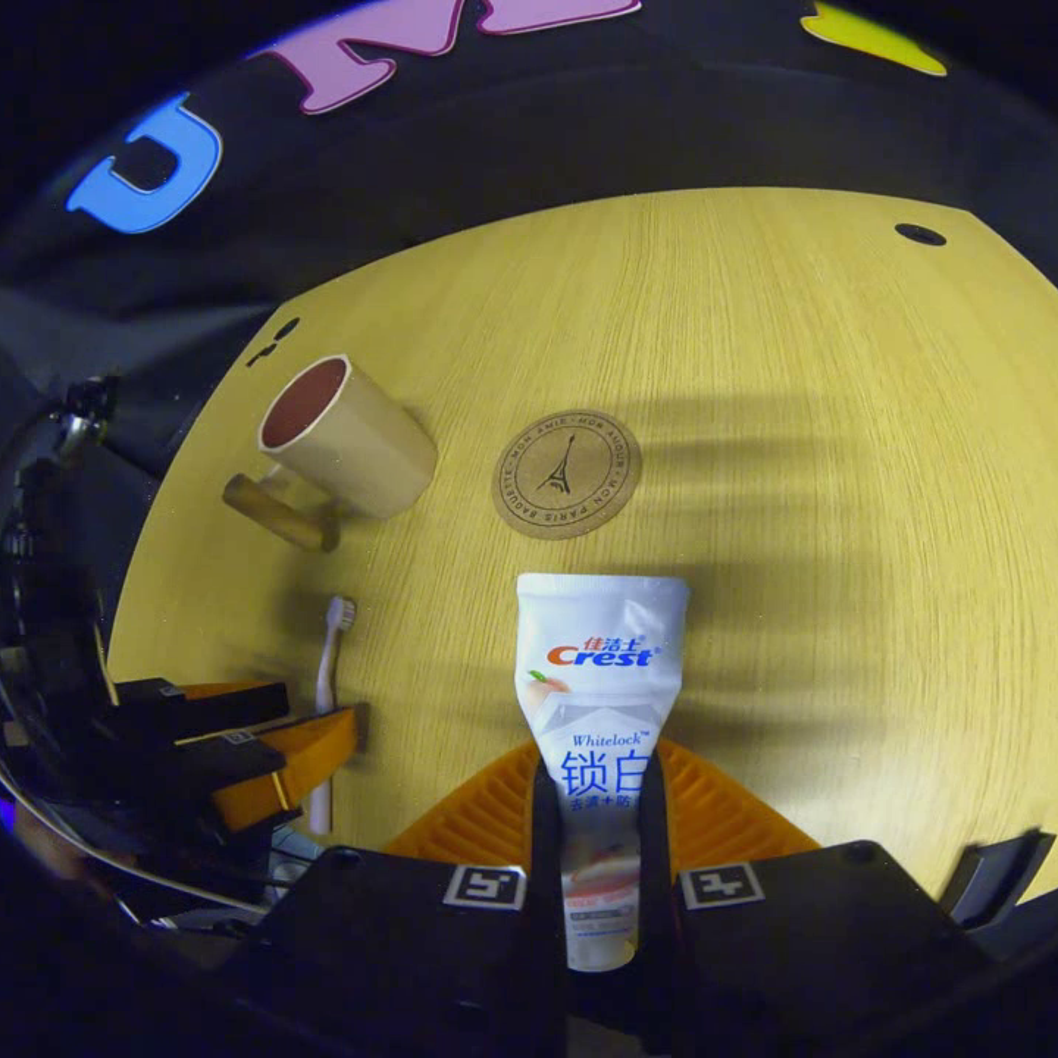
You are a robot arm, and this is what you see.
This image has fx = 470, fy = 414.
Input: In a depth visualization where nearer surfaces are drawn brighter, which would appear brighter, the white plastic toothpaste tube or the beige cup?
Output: the white plastic toothpaste tube
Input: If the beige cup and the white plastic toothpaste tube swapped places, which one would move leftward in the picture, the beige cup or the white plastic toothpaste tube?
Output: the white plastic toothpaste tube
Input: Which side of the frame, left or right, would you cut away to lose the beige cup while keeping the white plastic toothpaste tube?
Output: left
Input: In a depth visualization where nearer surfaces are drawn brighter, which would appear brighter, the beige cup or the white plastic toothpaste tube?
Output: the white plastic toothpaste tube
